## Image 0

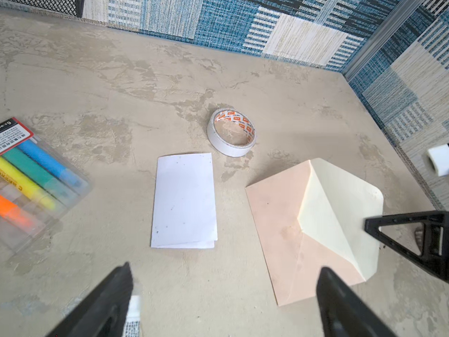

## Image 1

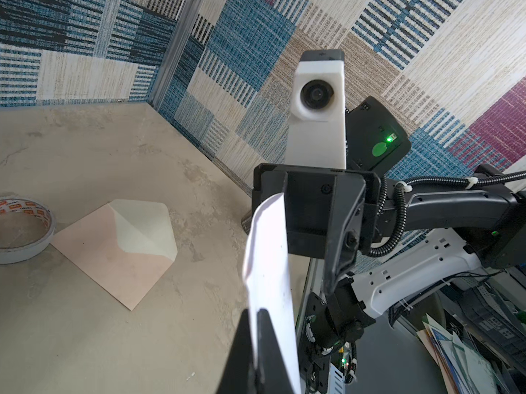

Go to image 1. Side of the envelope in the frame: left.
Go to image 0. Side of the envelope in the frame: right.
